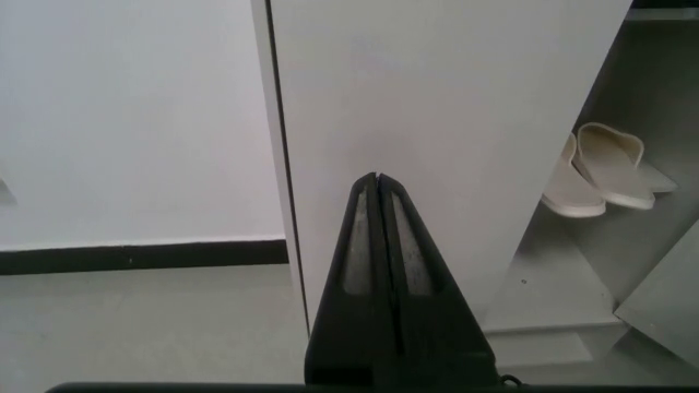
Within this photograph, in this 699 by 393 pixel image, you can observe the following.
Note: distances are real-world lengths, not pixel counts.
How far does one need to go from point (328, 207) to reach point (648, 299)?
0.445 metres

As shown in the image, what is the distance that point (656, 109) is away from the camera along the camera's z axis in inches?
17.86

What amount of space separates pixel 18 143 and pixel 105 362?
37.3cm

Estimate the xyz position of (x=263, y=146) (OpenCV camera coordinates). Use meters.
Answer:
(-0.133, -0.085, 0.569)

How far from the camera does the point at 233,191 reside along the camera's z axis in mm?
623

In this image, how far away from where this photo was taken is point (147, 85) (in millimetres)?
502

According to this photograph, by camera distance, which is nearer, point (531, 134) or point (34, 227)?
point (531, 134)

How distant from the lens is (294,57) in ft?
0.763

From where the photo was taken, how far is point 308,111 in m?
0.257

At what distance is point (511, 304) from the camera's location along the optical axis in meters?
0.531

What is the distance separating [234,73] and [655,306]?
633 mm

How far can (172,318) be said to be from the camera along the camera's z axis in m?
0.644

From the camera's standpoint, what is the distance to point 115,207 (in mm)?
631

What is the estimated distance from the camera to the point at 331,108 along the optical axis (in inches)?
10.11

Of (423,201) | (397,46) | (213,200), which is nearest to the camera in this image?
(397,46)

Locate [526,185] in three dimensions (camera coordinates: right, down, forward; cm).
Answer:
(15.9, -1.4, 31.8)

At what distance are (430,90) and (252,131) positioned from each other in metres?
0.362

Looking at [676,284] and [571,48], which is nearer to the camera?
[571,48]

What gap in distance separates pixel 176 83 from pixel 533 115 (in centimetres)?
45.5

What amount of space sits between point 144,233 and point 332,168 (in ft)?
1.748

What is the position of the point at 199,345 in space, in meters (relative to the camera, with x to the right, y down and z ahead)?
(-0.253, 0.248, 0.611)

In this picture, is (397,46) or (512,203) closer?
(397,46)

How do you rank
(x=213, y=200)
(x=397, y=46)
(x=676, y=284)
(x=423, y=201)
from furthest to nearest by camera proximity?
1. (x=213, y=200)
2. (x=676, y=284)
3. (x=423, y=201)
4. (x=397, y=46)
